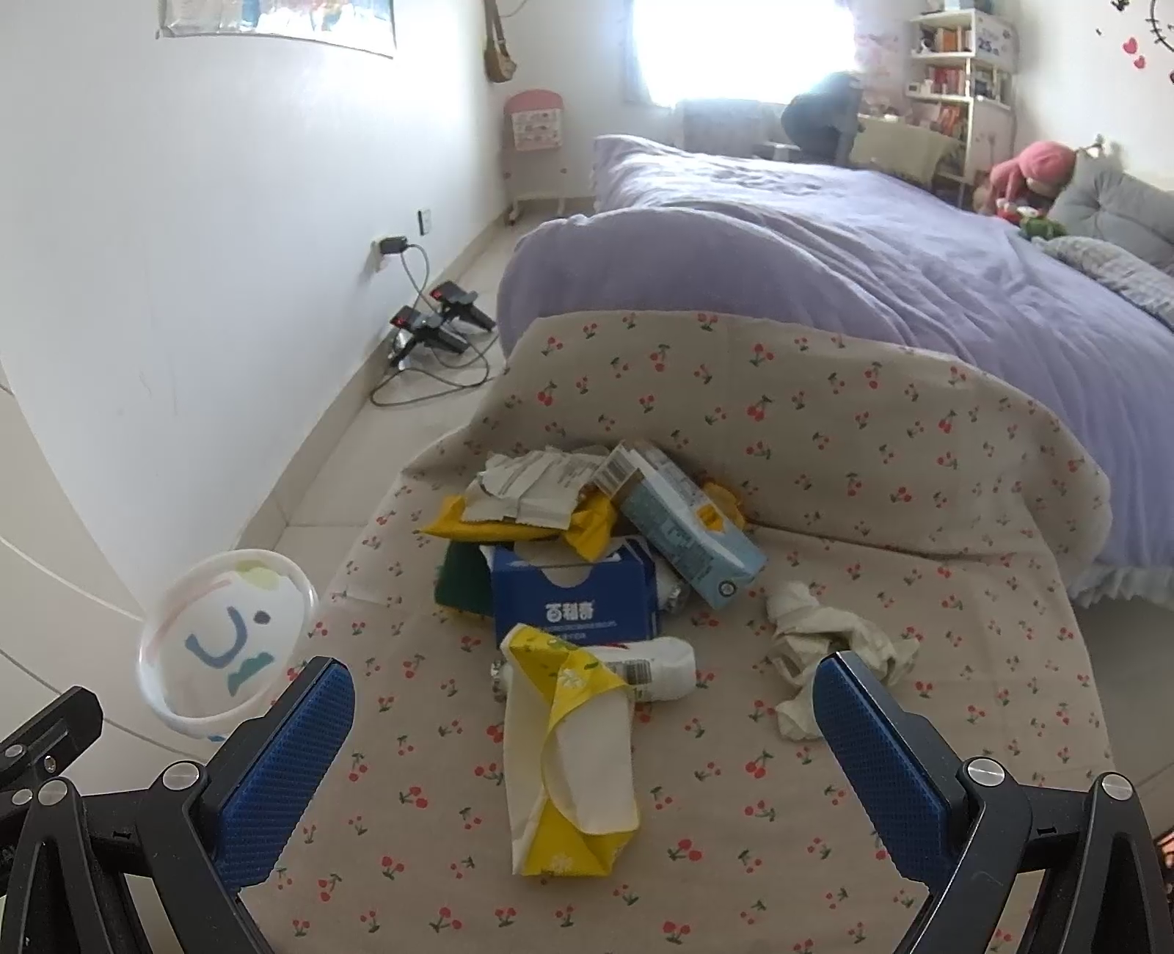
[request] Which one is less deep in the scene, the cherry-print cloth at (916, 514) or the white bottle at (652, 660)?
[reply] the white bottle
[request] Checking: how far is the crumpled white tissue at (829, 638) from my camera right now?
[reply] 27.6 centimeters
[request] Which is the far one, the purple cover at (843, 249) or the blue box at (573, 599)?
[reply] the purple cover
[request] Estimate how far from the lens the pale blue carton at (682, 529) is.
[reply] 30.6 centimeters
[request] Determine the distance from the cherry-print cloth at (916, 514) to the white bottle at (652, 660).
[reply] 23.4 centimeters
